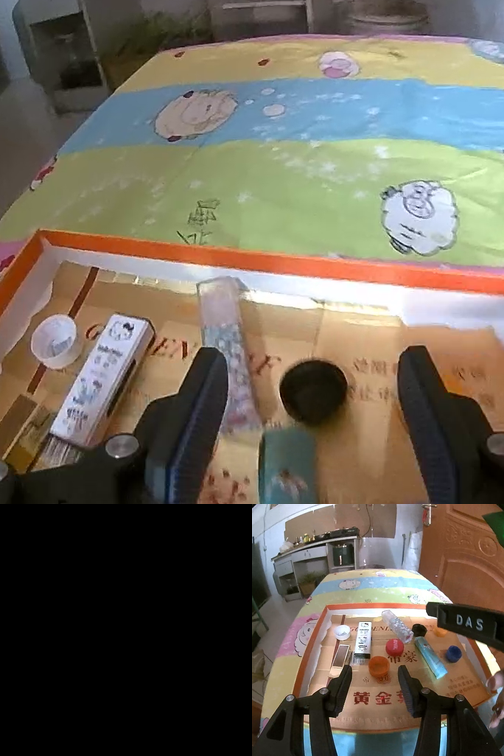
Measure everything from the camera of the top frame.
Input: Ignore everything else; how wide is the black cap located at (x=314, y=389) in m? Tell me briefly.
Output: It's about 0.031 m across.
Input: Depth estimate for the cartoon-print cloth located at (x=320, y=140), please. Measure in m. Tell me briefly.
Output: 0.364 m.
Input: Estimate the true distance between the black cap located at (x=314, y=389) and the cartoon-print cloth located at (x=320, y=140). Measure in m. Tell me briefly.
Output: My estimate is 0.227 m.
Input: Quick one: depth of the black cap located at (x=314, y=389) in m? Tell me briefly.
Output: The depth is 0.191 m.
